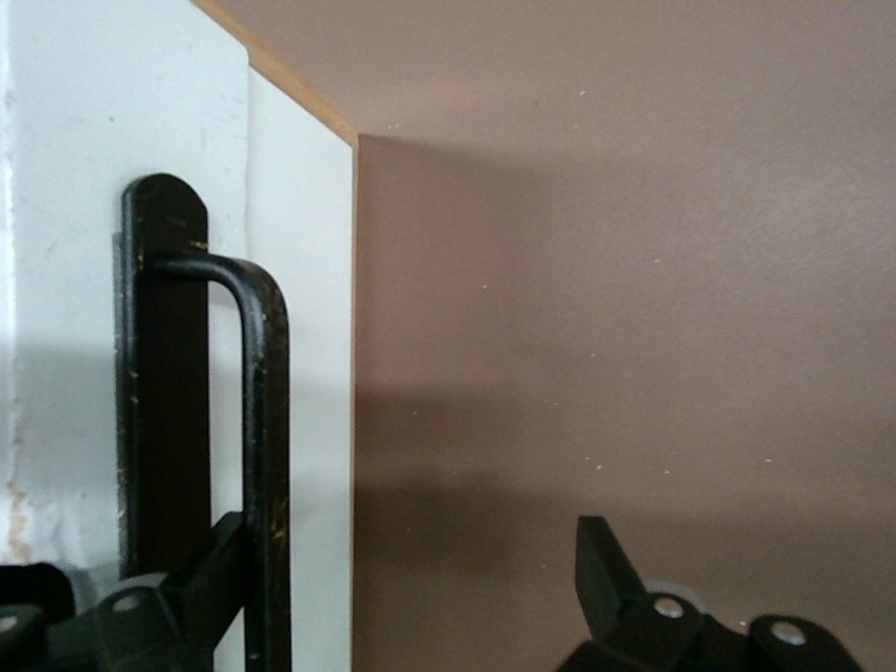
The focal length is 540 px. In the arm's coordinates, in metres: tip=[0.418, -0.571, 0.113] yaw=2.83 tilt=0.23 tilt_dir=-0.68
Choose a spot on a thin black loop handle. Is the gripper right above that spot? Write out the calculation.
Thin black loop handle: pixel (247, 280)
Going straight down, the gripper lands at: (483, 458)
Offset right in the picture ≈ -0.033 m
Offset up in the picture ≈ 0.079 m
Picture right, in the arm's axes = (cos(yaw), sin(yaw)) = (cos(2.83), sin(2.83)) = (-0.952, 0.307)
Picture up, in the arm's axes = (-sin(yaw), cos(yaw)) = (-0.307, -0.952)
Move = offset right · picture right + offset up · picture up = -0.033 · (-0.952, 0.307) + 0.079 · (-0.307, -0.952) = (0.007, -0.085) m
Goal = tip + move = (0.418, -0.571) + (0.007, -0.085) = (0.425, -0.656) m
Length of the move = √(0.007² + (-0.085)²) = 0.085 m
Lined up (within 0.02 m)? 0.085 ≥ 0.02, so no
